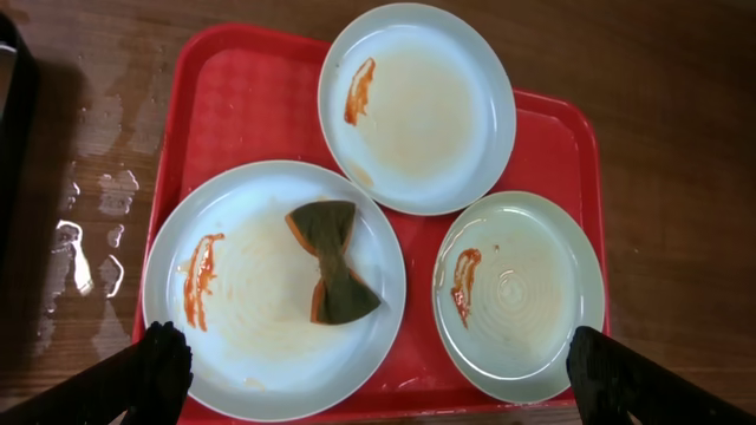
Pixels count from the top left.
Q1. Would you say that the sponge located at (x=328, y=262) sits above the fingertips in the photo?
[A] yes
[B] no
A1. A

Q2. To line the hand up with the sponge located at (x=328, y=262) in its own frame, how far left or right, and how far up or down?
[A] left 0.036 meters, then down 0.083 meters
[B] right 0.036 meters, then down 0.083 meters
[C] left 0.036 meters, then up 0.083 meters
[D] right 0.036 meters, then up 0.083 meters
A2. A

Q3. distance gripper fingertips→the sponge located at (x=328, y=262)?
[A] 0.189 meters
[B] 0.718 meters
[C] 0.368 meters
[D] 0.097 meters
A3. A

